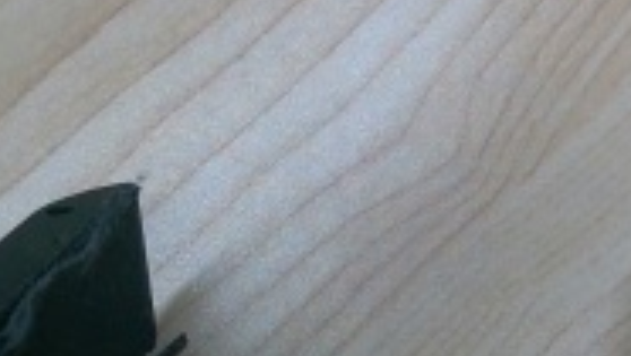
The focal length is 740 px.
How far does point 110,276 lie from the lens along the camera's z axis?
8.1 cm

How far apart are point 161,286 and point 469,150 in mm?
50

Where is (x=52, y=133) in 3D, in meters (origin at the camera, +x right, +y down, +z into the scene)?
(-0.041, -0.007, 0.120)

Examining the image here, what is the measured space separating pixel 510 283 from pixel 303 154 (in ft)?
0.122

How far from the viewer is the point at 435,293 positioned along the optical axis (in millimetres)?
102

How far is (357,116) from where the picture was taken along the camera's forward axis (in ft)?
0.386

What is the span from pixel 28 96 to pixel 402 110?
0.060m

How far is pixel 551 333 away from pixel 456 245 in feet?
0.060

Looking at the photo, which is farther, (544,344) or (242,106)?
(242,106)

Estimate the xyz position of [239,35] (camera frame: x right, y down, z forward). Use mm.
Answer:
(-12, -23, 127)

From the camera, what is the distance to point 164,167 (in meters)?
0.116

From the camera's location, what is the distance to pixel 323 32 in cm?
12.6

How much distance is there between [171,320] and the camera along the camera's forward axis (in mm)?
103

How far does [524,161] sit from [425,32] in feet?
0.095

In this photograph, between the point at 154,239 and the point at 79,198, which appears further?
the point at 154,239

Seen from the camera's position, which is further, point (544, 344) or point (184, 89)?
point (184, 89)

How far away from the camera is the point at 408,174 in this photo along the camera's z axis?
11.2cm

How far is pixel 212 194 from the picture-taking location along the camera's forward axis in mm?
113

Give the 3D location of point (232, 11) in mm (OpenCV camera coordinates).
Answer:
(-14, -28, 130)

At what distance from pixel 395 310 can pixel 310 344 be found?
1.3cm

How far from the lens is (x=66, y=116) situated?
12.2 centimetres
